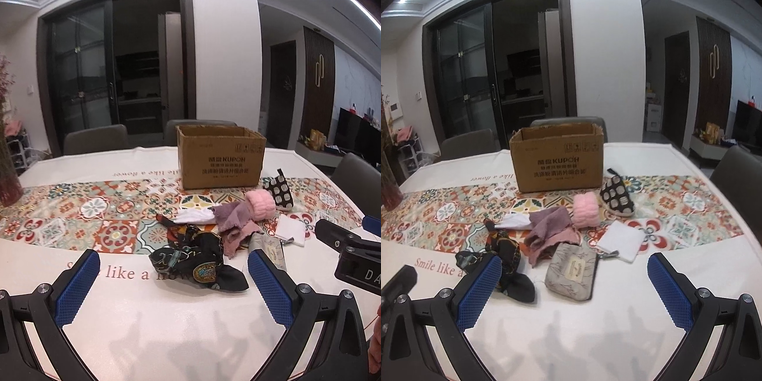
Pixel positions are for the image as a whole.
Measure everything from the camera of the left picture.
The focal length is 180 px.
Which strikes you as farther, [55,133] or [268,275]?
[55,133]

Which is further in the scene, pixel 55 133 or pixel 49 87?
pixel 55 133

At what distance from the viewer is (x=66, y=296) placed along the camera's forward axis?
0.058 meters

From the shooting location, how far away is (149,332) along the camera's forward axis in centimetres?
19.5

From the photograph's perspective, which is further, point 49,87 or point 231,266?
point 49,87

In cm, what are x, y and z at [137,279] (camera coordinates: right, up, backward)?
(-8.7, -15.3, -27.2)

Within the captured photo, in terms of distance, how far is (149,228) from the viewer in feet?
1.246

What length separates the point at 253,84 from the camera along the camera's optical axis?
1346 millimetres

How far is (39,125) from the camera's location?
1.336 meters

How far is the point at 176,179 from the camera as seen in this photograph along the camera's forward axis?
56.1 cm

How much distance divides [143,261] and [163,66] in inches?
69.33

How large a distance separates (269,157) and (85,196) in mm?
753

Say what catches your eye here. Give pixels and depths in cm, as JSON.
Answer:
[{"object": "black patterned scarf", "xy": [199, 261], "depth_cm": 24.9}, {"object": "tiled runner", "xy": [73, 217], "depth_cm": 39.5}, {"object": "open cardboard box", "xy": [221, 158], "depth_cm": 46.6}, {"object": "purple-pink cloth", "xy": [231, 226], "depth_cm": 32.5}, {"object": "black spotted slipper", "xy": [281, 189], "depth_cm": 42.7}, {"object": "folded white square", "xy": [292, 230], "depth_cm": 37.0}]

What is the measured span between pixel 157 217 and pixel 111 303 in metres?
0.208

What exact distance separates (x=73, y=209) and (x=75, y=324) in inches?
12.55

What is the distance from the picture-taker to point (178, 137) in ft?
1.647

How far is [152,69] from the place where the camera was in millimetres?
2915

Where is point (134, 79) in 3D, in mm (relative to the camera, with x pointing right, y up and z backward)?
(-1068, 2269, -3026)
